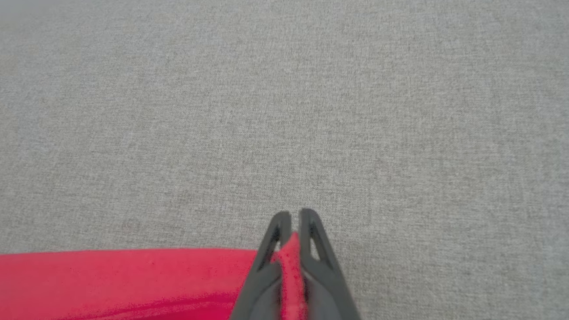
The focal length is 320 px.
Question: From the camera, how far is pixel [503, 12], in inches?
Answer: Close to 8.5 inches.

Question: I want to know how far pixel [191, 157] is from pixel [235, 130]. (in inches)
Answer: The distance is about 1.2 inches.

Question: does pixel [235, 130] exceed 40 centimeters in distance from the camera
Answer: no

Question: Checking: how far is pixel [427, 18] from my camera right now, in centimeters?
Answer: That's 22.3 centimeters.

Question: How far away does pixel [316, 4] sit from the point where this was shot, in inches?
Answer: About 10.0 inches.

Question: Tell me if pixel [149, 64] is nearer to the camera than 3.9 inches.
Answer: no

